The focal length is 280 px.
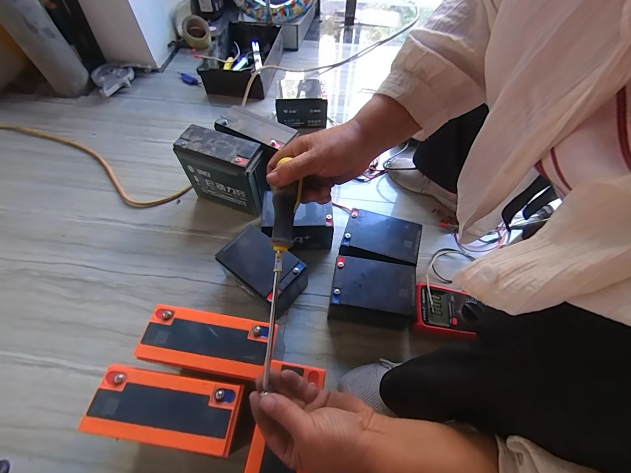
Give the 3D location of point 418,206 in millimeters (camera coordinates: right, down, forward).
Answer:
(277, -79, 762)

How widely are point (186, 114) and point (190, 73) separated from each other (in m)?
0.255

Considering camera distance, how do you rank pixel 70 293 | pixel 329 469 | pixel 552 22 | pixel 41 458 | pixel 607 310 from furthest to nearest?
pixel 70 293 > pixel 41 458 > pixel 329 469 > pixel 552 22 > pixel 607 310

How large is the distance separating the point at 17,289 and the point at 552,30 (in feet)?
3.088

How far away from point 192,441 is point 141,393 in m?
0.091

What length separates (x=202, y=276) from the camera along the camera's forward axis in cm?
64.5

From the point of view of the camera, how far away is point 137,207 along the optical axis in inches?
29.31

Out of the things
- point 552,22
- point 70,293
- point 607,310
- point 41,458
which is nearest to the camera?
point 607,310

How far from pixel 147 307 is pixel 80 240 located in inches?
10.59

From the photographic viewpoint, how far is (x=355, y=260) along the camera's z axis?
0.562 meters

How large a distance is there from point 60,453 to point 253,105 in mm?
993

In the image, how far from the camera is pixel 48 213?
72.7 centimetres

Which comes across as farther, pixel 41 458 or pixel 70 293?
pixel 70 293

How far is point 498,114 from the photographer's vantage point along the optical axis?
241mm

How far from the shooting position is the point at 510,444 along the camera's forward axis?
237 millimetres

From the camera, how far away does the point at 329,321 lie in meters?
0.604

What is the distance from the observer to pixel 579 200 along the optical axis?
0.496 feet

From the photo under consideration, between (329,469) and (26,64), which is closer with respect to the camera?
(329,469)

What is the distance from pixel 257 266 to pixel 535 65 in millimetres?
472

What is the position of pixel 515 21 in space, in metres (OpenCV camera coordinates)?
(0.147, -0.158, 0.209)

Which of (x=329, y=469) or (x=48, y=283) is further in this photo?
(x=48, y=283)

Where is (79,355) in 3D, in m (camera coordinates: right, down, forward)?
(-0.459, 0.232, 0.552)

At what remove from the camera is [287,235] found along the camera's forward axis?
32.6 cm
